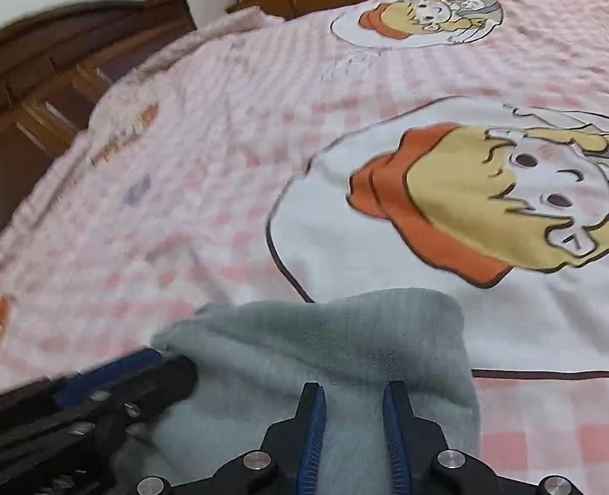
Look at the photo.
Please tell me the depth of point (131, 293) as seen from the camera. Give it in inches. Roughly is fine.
10

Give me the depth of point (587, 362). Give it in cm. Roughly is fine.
10

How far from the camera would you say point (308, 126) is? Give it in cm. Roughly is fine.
36

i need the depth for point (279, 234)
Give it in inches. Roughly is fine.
9

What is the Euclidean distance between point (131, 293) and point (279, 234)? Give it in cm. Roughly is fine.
13

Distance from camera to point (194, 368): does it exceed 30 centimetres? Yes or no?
No

